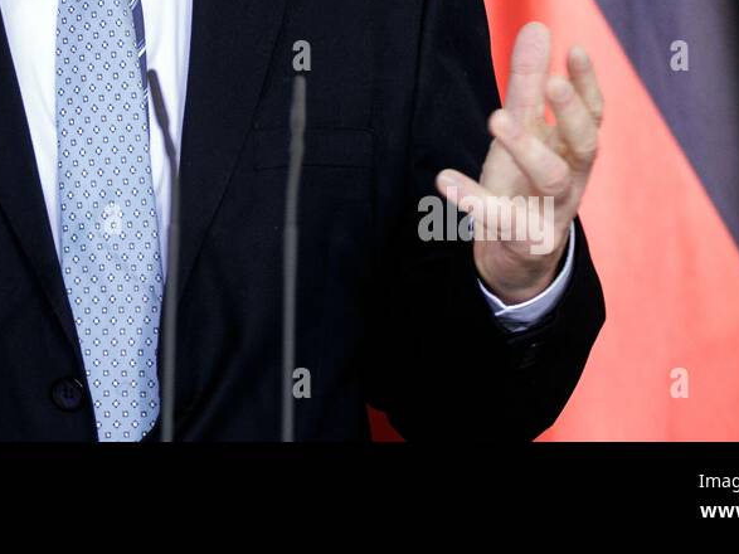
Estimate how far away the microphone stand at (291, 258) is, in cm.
197.9
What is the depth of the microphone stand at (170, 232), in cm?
197.8
